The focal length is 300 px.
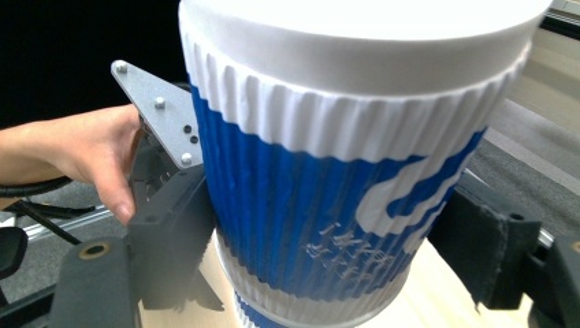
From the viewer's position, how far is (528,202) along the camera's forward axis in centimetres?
139.2

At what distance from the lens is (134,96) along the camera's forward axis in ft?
0.57

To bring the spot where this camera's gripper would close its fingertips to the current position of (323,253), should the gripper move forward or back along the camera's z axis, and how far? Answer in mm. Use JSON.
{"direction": "back", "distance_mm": 49}

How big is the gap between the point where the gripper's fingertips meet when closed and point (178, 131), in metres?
0.11

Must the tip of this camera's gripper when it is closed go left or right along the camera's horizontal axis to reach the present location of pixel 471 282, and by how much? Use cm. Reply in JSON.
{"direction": "right", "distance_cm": 4.0}

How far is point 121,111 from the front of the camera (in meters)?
0.23

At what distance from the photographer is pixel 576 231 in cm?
127.1

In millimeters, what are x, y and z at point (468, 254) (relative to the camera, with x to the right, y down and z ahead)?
(48, 25, 79)

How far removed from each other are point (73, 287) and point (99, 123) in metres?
0.20

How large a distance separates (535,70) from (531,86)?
0.10 m

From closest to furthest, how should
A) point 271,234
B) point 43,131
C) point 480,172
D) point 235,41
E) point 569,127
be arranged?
point 235,41 < point 271,234 < point 43,131 < point 480,172 < point 569,127

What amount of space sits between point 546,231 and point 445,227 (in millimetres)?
1622

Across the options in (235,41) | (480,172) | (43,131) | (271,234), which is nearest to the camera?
(235,41)

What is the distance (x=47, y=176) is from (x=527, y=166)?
1.97 meters

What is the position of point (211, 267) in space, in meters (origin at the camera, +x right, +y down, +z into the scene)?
(-0.125, 0.166, 0.474)

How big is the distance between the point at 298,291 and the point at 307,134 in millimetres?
46

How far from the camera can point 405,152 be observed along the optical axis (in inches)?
1.86

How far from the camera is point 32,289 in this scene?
1.15 m

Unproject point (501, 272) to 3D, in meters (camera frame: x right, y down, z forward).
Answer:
(0.051, 0.026, 0.071)

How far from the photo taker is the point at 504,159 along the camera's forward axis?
1.61 metres

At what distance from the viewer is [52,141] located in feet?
0.74

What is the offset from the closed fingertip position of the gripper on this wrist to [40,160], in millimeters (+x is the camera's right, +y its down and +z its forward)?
(-214, -9, 131)

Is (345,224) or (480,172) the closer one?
(345,224)

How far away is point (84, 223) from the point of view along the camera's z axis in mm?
1348

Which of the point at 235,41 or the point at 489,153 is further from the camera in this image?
the point at 489,153

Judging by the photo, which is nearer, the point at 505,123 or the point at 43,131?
the point at 43,131
